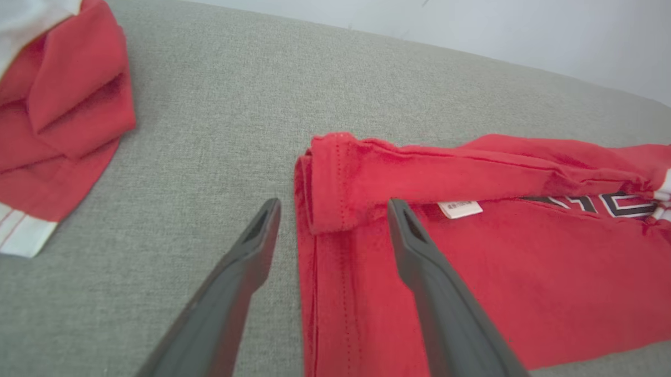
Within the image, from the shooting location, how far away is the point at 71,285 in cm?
10.6

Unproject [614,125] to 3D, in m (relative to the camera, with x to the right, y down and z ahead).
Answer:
(0.322, -0.072, 0.302)

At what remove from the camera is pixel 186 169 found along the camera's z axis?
0.14 m

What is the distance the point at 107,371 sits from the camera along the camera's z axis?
0.317ft

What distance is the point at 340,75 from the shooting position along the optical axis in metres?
0.22

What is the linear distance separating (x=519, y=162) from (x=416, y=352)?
11.7 centimetres

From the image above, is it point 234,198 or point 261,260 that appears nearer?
point 261,260

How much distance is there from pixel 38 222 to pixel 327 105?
166 millimetres

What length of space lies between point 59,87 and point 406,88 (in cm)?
22.3

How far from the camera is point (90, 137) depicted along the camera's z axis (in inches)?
4.97

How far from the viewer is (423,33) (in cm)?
47.9

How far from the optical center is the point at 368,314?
4.71 inches

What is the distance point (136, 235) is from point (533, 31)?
0.68 meters

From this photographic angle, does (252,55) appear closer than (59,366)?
No

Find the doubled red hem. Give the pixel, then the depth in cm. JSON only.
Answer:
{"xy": [331, 181], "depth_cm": 10.8}

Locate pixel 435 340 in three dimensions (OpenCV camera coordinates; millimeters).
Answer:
(23, 35, 64)

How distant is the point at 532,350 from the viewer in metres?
0.13

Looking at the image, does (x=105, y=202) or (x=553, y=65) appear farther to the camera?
(x=553, y=65)
